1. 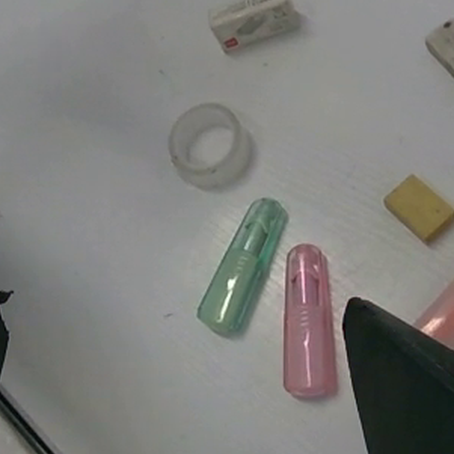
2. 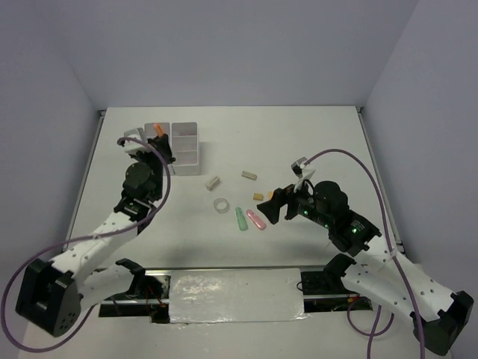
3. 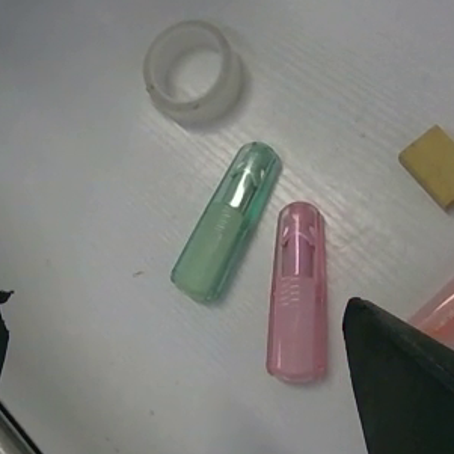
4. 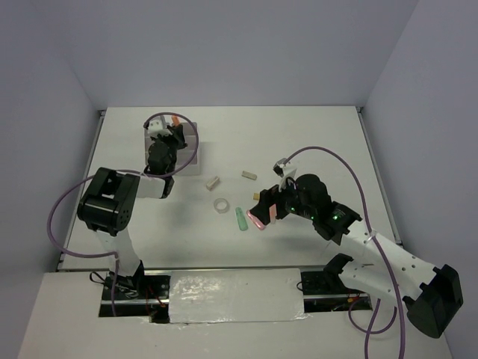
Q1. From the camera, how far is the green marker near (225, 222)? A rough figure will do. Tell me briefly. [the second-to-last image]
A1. 12 in or so.

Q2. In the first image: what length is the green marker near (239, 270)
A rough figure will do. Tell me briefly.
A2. Looks like 3 in.

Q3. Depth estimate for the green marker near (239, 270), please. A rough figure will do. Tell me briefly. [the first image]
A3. 14 in from the camera.

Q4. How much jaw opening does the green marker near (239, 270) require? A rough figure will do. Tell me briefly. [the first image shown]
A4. Around 1 in, I'd say.

